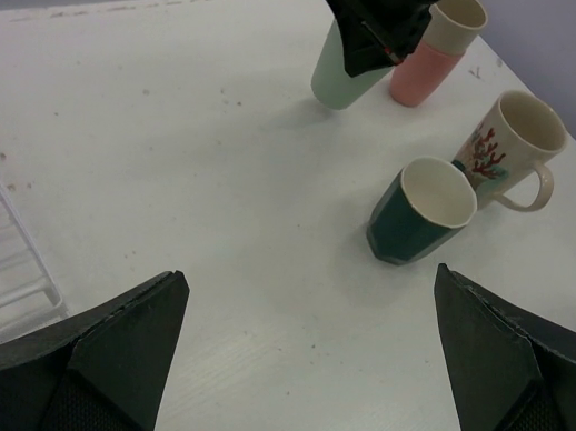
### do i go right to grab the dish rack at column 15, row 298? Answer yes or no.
No.

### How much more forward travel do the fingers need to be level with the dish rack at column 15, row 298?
The dish rack at column 15, row 298: 117 millimeters.

